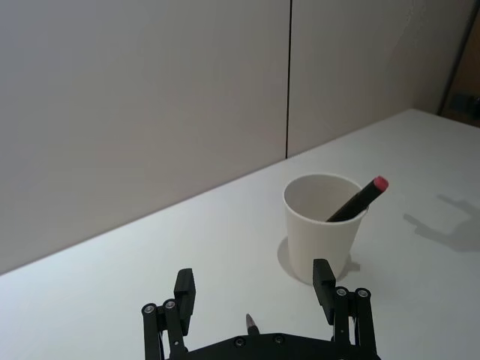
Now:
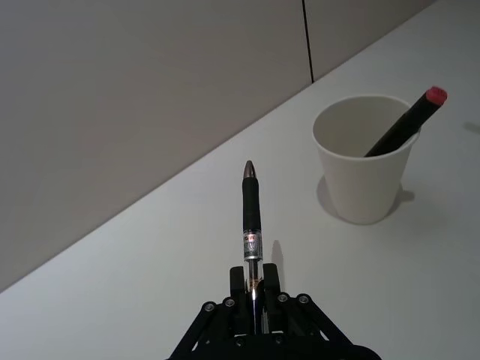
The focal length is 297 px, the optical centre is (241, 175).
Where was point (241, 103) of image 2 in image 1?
[222, 163]
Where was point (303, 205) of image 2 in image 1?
[264, 261]
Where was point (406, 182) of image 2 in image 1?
[354, 255]
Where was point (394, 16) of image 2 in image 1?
[358, 119]
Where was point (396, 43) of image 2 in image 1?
[358, 141]
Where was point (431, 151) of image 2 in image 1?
[377, 231]
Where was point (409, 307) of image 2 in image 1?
out of view
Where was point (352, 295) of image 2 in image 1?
hidden
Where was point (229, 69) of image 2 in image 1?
[218, 132]
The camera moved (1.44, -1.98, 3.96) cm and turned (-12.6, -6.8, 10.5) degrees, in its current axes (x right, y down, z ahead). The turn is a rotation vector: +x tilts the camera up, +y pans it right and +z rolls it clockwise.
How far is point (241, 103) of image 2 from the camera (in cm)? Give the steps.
In image 1: (222, 163)
Lens distortion: small
Without the rotation = (222, 163) rotated by (12.6, 6.8, -10.5) degrees = (249, 97)
Parallax in x = 249 − 241 = 8 px, too small to triangulate
Depth by eye ≈ 46.5 cm
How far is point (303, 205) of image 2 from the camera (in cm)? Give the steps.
In image 1: (264, 261)
Lens distortion: small
Without the rotation = (264, 261) rotated by (12.6, 6.8, -10.5) degrees = (308, 186)
Parallax in y = 186 − 205 = -19 px
Pixels from centre = 186 − 175 = 11 px
Depth = (focal length × move down − pixels from centre × move ahead) / parallax = (297 × (-1.98) − 11 × 3.96) / (-19) = (-588.06 − 43.56) / (-19) = -631.62 / (-19) = 33.2 cm
